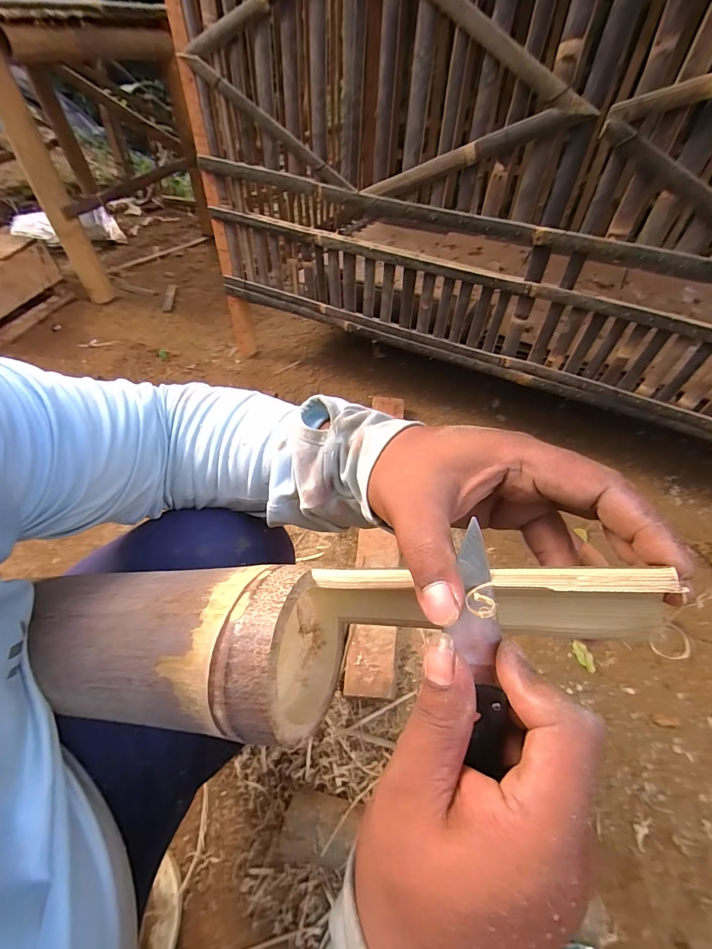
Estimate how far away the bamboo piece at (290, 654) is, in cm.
19.6
